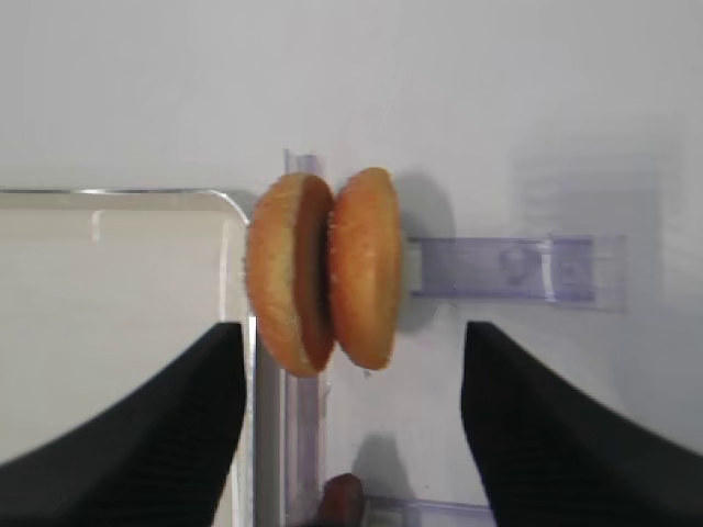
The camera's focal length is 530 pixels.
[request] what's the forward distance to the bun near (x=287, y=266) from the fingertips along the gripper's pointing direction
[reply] Something like 83mm.
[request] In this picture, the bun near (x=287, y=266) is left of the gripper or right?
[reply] Going by the photo, left.
